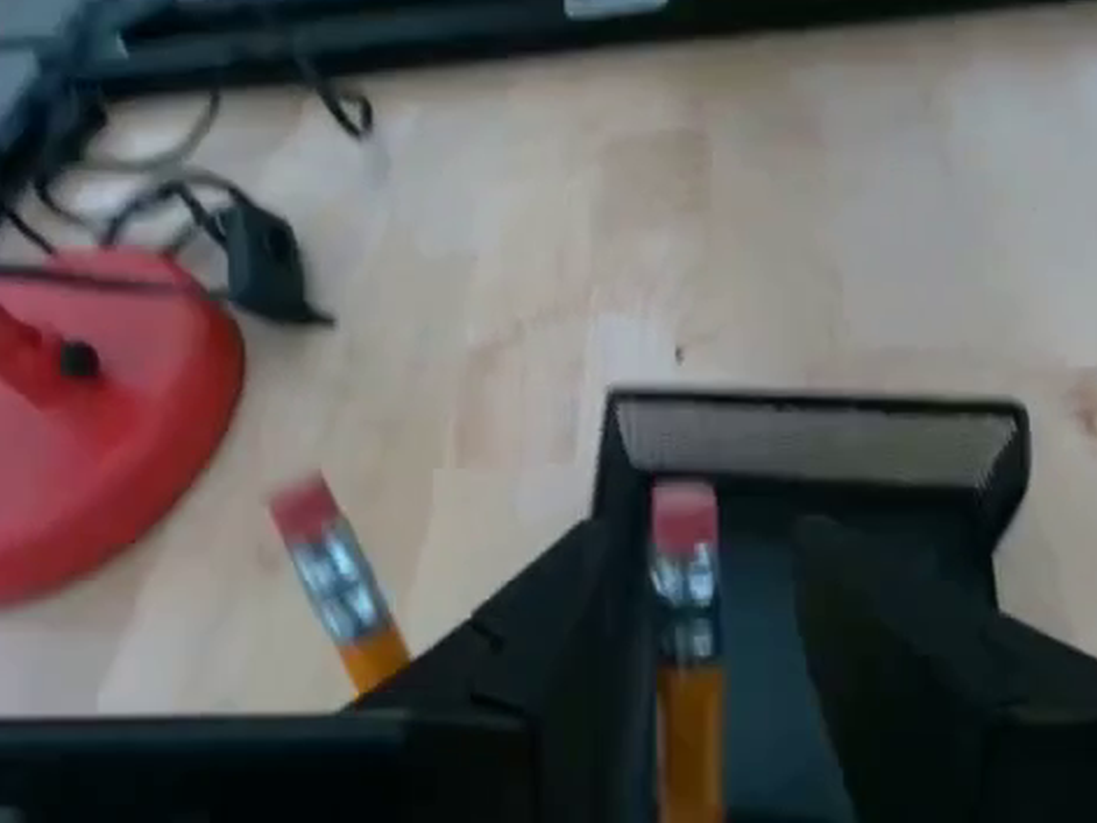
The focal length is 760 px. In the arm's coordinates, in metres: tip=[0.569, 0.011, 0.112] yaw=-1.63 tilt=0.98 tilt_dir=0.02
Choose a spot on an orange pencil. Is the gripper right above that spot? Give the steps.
Orange pencil: at (685, 625)
Where the gripper would land: (715, 723)
Gap right in the image: about -0.001 m
Gap up in the image: about -0.021 m (measured parallel to the ground, though from here the point appears above the landing spot)
Image right, in the arm's axes = (cos(yaw), sin(yaw)) = (cos(-1.63), sin(-1.63)) = (-0.059, -0.998)
Image up, in the arm's axes = (-sin(yaw), cos(yaw)) = (0.998, -0.059)
Move = gap right * image right + gap up * image up = -0.001 * (-0.059, -0.998) + (-0.021) * (0.998, -0.059) = (-0.021, 0.002) m
New position = tip + move = (0.569, 0.011) + (-0.021, 0.002) = (0.548, 0.013) m
Length of the move = sqrt((-0.021)^2 + 0.002^2) = 0.021 m
Lined up (within 0.02 m)? 0.021 >= 0.02, so no
